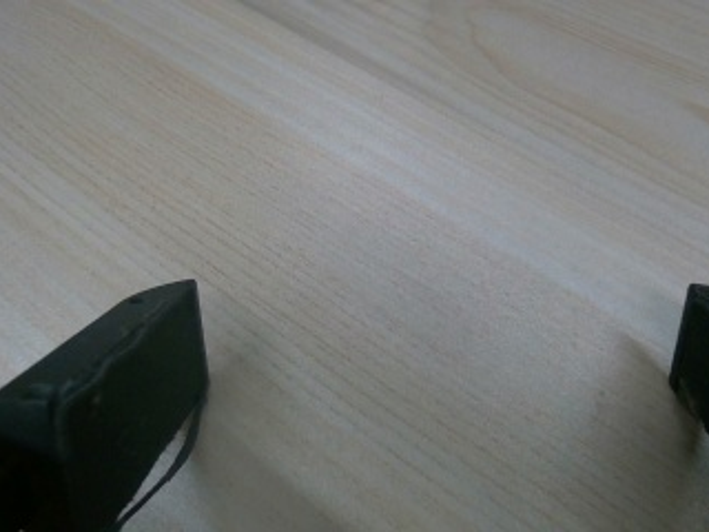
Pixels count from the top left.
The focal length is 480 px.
Determine whether the point at 5,111 or the point at 140,318 is closer to the camera.
point at 140,318
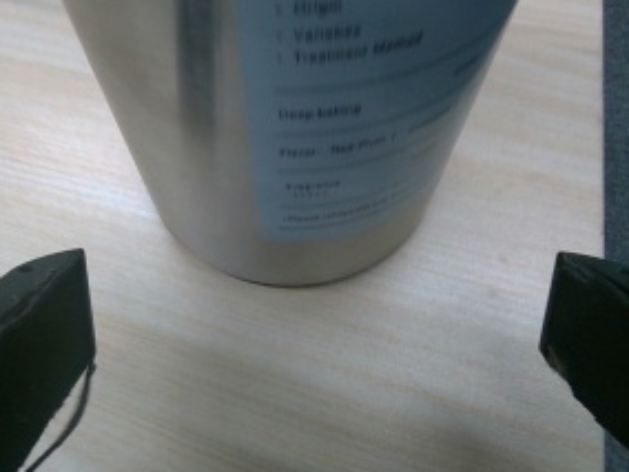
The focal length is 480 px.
Determine whether the point at 215,138 or the point at 486,422 is closer to the camera.
point at 215,138
